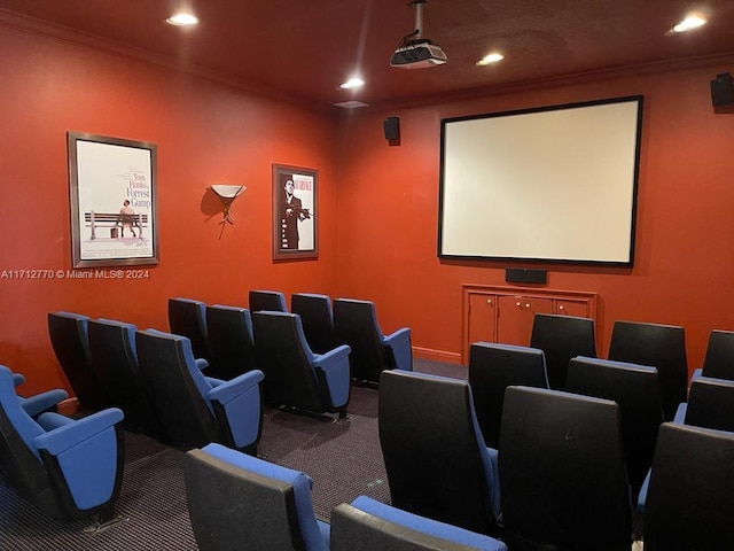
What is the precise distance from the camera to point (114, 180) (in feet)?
15.0

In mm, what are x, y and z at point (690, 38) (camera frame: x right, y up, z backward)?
(2732, 1997, -4309)

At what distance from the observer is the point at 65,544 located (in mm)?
2572

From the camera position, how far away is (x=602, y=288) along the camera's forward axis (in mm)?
5406

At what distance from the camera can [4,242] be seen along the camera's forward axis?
12.9 ft

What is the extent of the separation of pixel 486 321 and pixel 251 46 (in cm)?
386

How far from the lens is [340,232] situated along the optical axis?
7262 millimetres

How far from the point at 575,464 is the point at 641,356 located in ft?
6.33

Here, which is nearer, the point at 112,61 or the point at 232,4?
the point at 232,4

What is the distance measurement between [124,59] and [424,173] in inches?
139

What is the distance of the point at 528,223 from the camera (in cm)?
577

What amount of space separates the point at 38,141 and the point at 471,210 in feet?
14.4

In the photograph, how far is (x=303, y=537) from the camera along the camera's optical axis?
1.38 m

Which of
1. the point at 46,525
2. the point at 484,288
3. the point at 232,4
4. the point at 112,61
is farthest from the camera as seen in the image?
the point at 484,288

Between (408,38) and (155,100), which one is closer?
(408,38)

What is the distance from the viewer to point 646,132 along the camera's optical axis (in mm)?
5090

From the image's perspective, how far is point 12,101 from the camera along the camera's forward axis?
3.93 m

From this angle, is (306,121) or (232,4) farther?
(306,121)

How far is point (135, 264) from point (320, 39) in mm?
2621

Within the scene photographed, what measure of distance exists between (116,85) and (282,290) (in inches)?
113

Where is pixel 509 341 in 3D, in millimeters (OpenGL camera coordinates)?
(1639, -757, -5867)

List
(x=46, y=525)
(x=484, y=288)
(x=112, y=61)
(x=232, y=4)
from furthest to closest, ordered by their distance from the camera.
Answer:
1. (x=484, y=288)
2. (x=112, y=61)
3. (x=232, y=4)
4. (x=46, y=525)

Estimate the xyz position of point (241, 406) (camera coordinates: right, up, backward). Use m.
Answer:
(-0.80, -0.83, -3.24)
